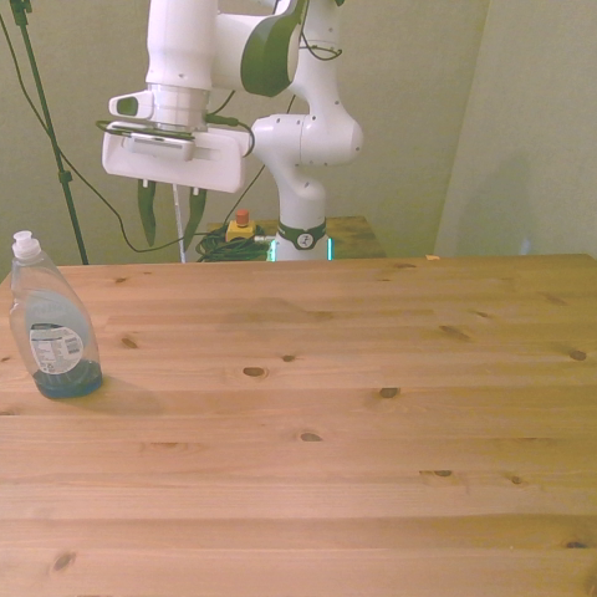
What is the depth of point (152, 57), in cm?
60.4
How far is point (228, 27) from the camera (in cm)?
63.6
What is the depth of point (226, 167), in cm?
64.9
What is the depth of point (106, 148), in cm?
66.9
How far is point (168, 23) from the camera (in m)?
0.57
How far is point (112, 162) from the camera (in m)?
0.68
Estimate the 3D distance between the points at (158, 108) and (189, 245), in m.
0.19
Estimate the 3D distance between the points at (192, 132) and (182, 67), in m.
0.08
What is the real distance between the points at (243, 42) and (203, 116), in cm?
10.7
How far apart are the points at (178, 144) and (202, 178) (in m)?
0.05
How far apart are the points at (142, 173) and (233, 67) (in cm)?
18.5
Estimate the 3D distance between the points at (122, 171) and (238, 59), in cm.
21.4
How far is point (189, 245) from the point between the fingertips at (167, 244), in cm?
4.0
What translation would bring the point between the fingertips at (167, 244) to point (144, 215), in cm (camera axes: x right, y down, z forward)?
-3.0, -3.9, -2.2
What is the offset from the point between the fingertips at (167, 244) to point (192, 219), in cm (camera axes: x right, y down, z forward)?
4.0, -3.2, -3.5
